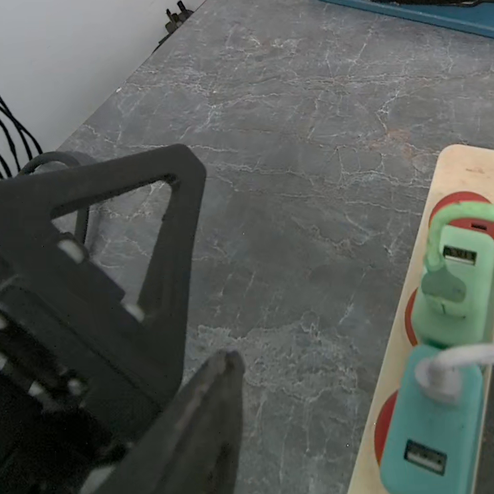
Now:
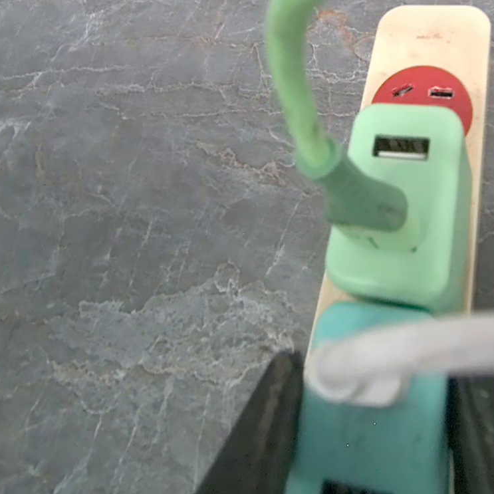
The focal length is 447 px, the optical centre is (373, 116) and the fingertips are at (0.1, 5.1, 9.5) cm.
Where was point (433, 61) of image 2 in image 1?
[477, 189]
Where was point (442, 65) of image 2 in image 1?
[483, 193]
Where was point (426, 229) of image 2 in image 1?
[472, 306]
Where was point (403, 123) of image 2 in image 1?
[461, 241]
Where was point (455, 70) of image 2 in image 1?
[491, 198]
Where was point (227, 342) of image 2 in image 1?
[308, 369]
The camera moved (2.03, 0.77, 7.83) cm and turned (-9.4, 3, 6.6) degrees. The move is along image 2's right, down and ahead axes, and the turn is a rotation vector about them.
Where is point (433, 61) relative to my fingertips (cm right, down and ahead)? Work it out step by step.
Same point in image 1: (477, 189)
Lens distortion: small, but non-square pixels can throw off triangulation
Depth by eye ≈ 16.3 cm
Right of the camera = (x - centre x) · depth / focal length = (433 - 373) · 16.3 / 447 = 2.2 cm
Down from the camera = (y - centre y) · depth / focal length = (61 - 116) · 16.3 / 447 = -2.0 cm
Offset = (right, down, depth) - fingertips = (2.2, -2.0, 16.3) - (0.1, 5.1, 9.5) = (2.1, -7.1, 6.8) cm
Between the fingers? no
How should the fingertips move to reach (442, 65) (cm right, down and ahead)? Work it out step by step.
Same point in image 1: (483, 193)
Lens distortion: small, but non-square pixels can throw off triangulation
Depth by eye ≈ 16.1 cm
Right of the camera = (x - centre x) · depth / focal length = (442 - 373) · 16.1 / 447 = 2.5 cm
Down from the camera = (y - centre y) · depth / focal length = (65 - 116) · 16.1 / 447 = -1.8 cm
Offset = (right, down, depth) - fingertips = (2.5, -1.8, 16.1) - (0.1, 5.1, 9.5) = (2.4, -6.9, 6.6) cm
Between the fingers? no
